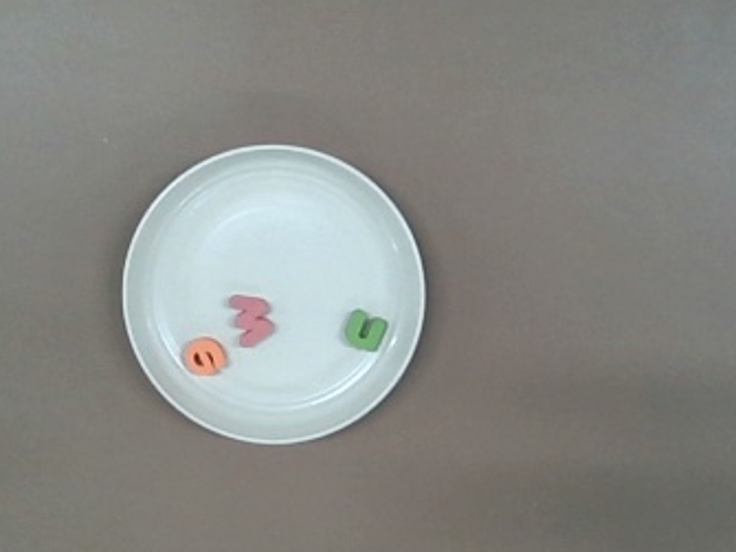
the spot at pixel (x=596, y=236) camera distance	58.7 centimetres
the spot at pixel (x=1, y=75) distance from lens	55.5 centimetres
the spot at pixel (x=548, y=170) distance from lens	58.0 centimetres
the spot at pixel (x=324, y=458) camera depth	59.8 centimetres
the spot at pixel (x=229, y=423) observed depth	57.6 centimetres
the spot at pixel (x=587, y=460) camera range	60.6 centimetres
